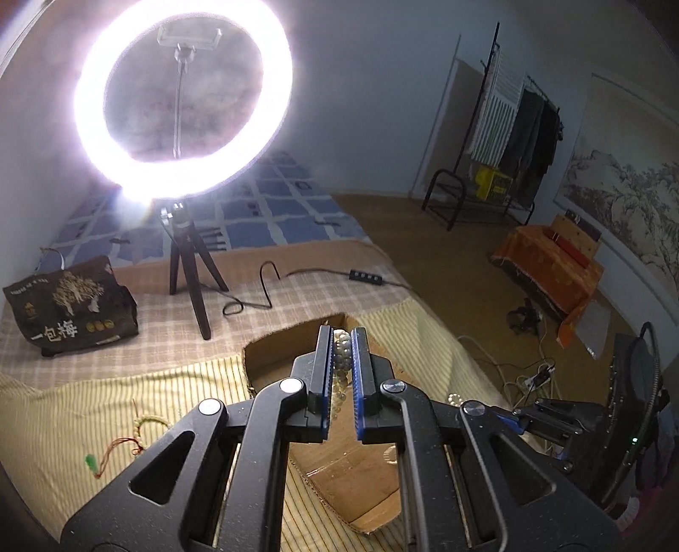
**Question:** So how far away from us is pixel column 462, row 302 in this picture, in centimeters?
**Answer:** The range from the camera to pixel column 462, row 302 is 111.8 cm.

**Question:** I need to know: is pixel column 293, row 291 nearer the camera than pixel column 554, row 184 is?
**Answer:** yes

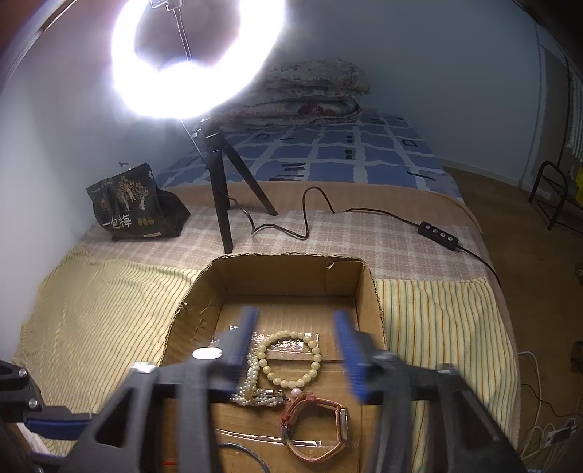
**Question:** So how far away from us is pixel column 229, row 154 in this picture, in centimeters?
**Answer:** The range from the camera to pixel column 229, row 154 is 30.2 cm.

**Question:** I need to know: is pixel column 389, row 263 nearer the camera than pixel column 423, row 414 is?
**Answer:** no

